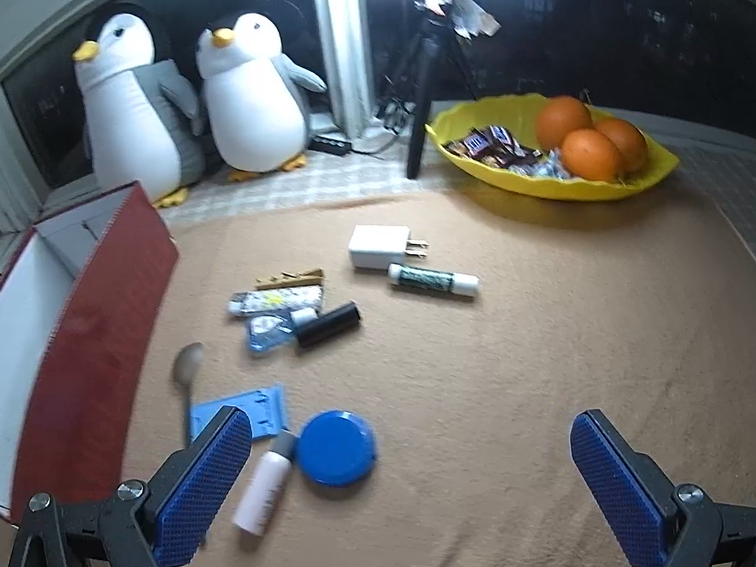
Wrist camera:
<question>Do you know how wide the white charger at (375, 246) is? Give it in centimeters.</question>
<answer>It's about 3.9 cm across.</answer>
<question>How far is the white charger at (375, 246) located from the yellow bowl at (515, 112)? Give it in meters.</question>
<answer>I get 0.298 m.</answer>
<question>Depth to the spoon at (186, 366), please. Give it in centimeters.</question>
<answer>26.6 cm or so.</answer>
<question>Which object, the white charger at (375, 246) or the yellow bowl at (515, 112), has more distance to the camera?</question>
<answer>That's the yellow bowl.</answer>
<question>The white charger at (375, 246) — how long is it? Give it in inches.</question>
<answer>Estimated 2.8 in.</answer>
